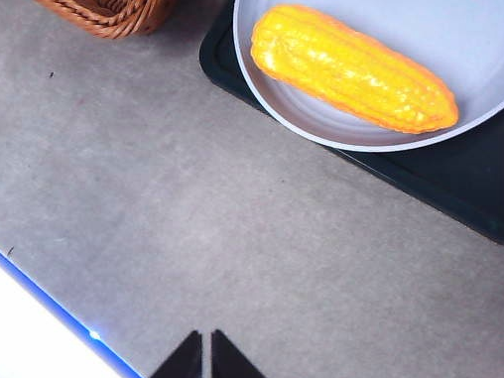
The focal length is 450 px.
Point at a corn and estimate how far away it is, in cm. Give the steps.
Pixel: (303, 48)
Edge pixels: (255, 25), (456, 119)
Apparent span = sqrt((456 - 255)^2 + (119 - 25)^2) = 222 px
True span ≈ 13.5 cm
Depth = focal length * true span / apparent span = 450 * 13.5 / 222 = 27.4 cm
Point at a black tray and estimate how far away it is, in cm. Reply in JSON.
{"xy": [461, 175], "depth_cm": 27.9}
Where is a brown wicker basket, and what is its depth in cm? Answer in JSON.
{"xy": [107, 18], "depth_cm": 30.9}
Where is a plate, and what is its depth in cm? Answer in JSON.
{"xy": [459, 38], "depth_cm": 28.8}
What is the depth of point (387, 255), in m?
0.288
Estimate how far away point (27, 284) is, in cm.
37.4
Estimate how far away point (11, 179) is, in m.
0.396
